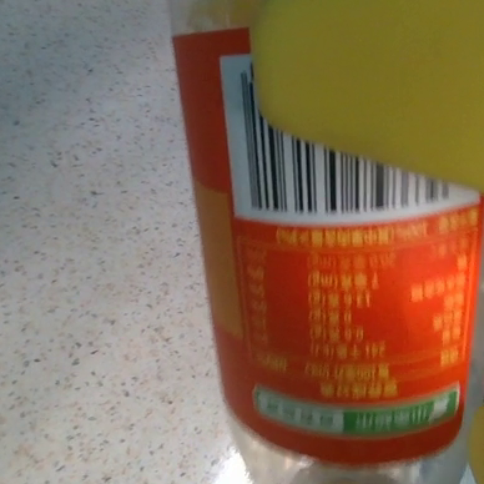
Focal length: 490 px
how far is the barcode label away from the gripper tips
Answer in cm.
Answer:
5.2 centimetres
